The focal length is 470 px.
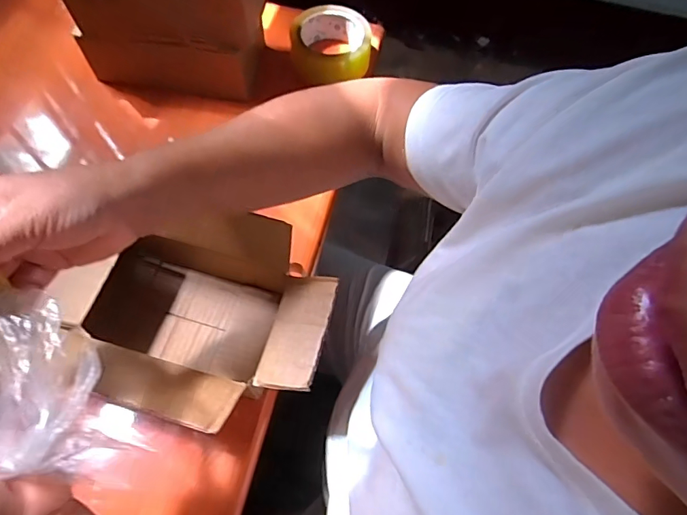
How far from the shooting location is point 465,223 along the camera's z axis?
0.324 m

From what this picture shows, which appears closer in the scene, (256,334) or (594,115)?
(594,115)

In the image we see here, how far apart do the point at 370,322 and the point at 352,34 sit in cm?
40.2

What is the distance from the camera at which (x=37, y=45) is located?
2.195 feet

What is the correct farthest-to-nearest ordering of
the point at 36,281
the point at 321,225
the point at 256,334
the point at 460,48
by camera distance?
the point at 460,48 → the point at 321,225 → the point at 256,334 → the point at 36,281

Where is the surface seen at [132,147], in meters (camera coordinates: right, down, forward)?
(-0.272, -0.142, 0.604)

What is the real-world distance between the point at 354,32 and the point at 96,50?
33.4 cm

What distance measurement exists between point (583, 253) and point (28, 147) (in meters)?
0.672

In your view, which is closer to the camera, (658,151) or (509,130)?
(658,151)

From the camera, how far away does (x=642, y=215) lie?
0.218m

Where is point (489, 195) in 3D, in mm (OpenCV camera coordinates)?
(91, -39, 294)

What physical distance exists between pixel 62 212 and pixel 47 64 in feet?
1.644

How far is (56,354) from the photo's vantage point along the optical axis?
0.276 meters

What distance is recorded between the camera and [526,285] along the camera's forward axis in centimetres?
25.2

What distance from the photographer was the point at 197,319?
49.1 cm

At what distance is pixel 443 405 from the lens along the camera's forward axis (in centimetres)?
27.5

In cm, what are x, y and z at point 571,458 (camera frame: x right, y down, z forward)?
(8.5, 7.5, 17.6)

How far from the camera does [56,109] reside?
2.063ft

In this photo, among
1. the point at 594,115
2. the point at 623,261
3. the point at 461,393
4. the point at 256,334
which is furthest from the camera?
the point at 256,334

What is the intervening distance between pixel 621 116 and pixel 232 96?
501mm

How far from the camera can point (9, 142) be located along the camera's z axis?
0.615 meters

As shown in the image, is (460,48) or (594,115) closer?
(594,115)

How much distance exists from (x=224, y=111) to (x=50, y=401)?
0.448m
